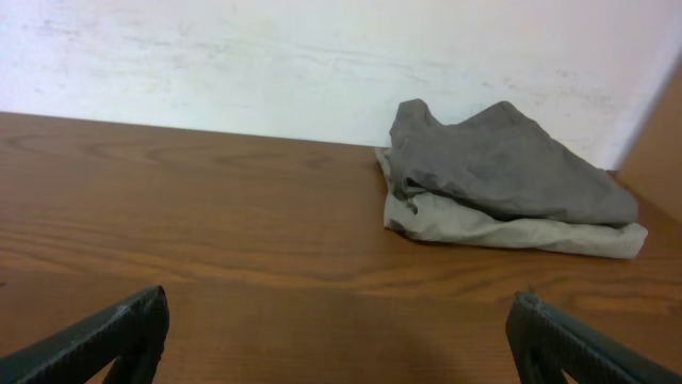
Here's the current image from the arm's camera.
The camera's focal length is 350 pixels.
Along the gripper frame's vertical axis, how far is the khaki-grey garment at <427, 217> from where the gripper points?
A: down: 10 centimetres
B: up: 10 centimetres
A
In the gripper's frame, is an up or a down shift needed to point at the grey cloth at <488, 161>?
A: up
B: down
B
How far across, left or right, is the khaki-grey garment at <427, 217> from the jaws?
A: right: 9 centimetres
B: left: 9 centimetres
A
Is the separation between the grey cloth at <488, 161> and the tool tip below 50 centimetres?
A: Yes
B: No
A
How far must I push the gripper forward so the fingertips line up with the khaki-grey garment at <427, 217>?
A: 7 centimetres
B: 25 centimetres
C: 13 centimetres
B
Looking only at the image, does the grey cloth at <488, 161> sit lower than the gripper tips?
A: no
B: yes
A
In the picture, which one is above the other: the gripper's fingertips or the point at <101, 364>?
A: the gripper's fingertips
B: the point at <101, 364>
A
